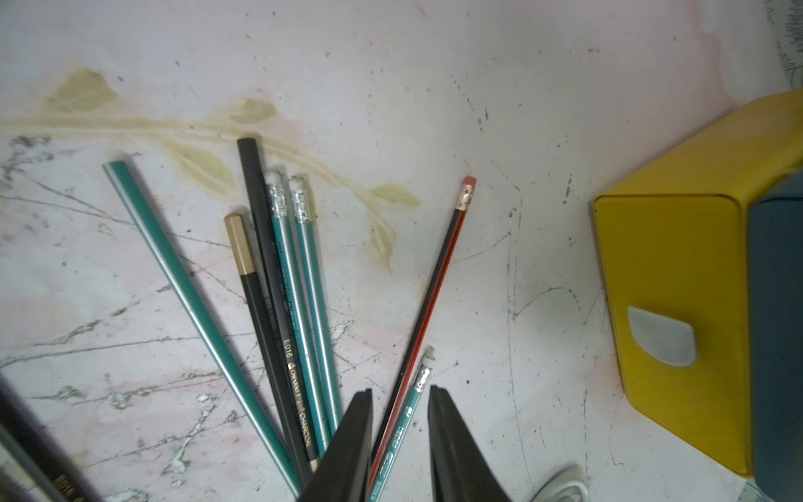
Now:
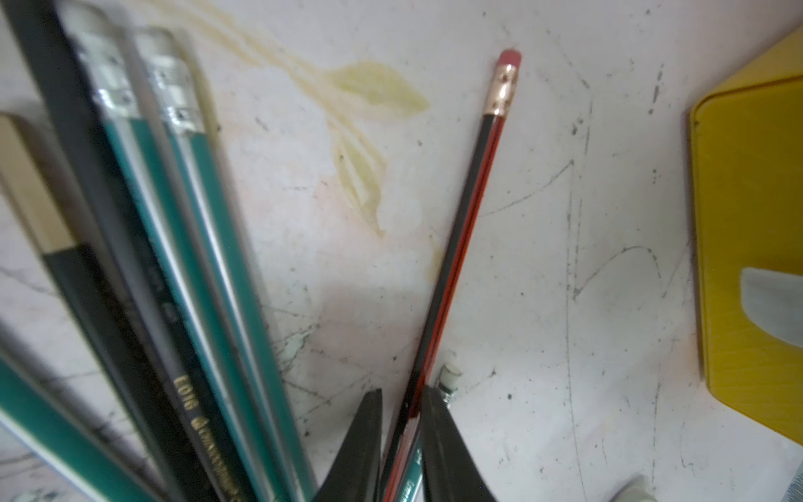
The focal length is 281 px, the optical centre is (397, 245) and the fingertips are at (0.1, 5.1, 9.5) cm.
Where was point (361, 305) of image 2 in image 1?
[377, 311]
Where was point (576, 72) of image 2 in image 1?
[511, 182]
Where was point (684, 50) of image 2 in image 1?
[586, 165]
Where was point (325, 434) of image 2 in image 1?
[350, 386]
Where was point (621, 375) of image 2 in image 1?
[553, 379]
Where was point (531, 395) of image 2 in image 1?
[483, 383]
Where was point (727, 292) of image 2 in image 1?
[626, 323]
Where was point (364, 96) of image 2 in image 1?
[387, 200]
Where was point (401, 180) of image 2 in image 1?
[404, 242]
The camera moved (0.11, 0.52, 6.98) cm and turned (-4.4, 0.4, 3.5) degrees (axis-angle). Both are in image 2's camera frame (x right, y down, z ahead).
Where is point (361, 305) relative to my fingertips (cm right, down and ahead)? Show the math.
In image 1: (377, 311)
Lens distortion: small
With the camera's turn undone = (377, 311) rotated by (4.4, -0.4, -3.5) degrees = (379, 290)
Disparity in x = 379 - 361 = 18 px
Pixels from centre = 379 - 397 = -18 px
Depth = (focal length × move right - pixels from centre × move ahead) / disparity = (281 × 0.11 - (-18) × 6.98) / 18 = (30.91 - (-125.64)) / 18 = 156.55 / 18 = 8.7 cm
Right of the camera ≈ -1.1 cm
Down from the camera ≈ 1.7 cm
Offset = (right, down, depth) - fingertips = (-1.1, 1.7, 8.7) - (0.1, 5.1, 9.5) = (-1.2, -3.4, -0.8) cm
Between the fingers? no
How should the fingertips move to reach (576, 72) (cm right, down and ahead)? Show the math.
In image 1: (511, 182)
Lens distortion: small
With the camera's turn undone = (511, 182) rotated by (4.4, -0.4, -3.5) degrees = (506, 152)
Disparity in y = 152 - 72 = 80 px
Pixels from centre = 152 - 245 = -93 px
Depth = (focal length × move down - pixels from centre × move ahead) / disparity = (281 × 0.52 - (-93) × 6.98) / 80 = (146.12 - (-649.14)) / 80 = 795.26 / 80 = 9.9 cm
Right of the camera ≈ 6.3 cm
Down from the camera ≈ -5.7 cm
Offset = (right, down, depth) - fingertips = (6.3, -5.7, 9.9) - (0.1, 5.1, 9.5) = (6.2, -10.8, 0.4) cm
Between the fingers? no
